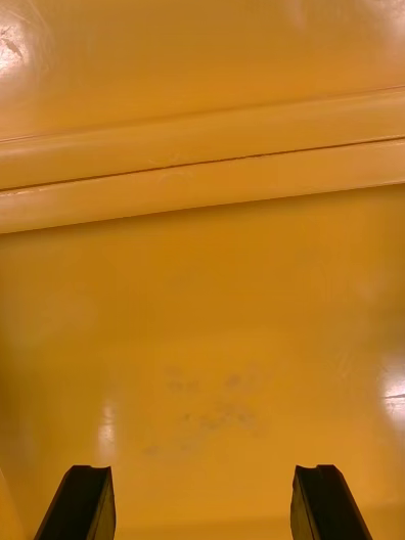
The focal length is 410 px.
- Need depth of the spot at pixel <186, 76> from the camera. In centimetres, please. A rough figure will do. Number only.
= 19
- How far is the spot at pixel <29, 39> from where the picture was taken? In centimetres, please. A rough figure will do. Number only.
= 19
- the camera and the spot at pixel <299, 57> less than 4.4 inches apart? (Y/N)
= N.
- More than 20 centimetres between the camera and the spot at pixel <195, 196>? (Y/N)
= N.
